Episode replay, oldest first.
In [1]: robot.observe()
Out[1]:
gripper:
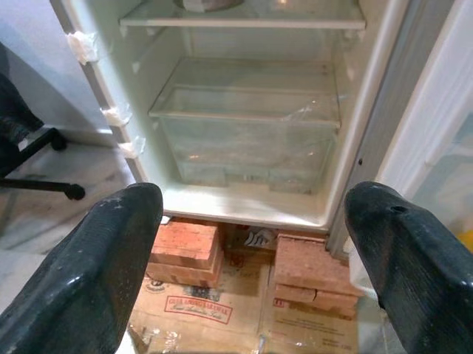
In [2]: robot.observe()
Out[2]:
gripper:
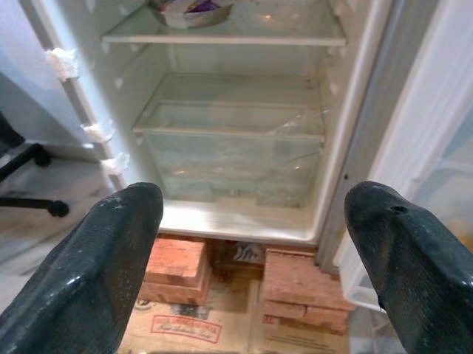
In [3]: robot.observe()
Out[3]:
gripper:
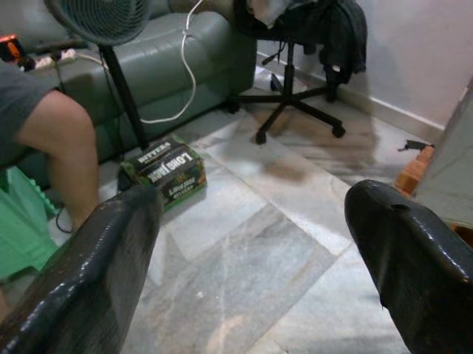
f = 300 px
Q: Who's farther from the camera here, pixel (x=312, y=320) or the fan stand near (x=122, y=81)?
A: fan stand near (x=122, y=81)
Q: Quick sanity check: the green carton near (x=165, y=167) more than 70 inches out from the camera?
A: No.
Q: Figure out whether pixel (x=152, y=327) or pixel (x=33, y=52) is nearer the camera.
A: pixel (x=152, y=327)
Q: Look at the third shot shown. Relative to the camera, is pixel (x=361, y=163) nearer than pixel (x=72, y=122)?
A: No.
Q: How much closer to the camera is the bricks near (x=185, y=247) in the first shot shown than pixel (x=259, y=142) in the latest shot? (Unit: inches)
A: 23.8
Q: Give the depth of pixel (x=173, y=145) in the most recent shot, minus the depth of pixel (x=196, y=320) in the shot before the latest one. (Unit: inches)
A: 12.5
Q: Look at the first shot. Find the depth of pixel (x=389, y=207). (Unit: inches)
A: 3.0
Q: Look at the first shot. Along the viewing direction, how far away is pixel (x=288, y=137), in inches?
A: 23.2
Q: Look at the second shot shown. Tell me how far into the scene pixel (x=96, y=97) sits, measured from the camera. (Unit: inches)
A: 18.9
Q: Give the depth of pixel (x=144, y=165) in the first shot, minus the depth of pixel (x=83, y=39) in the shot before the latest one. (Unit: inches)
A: 6.9
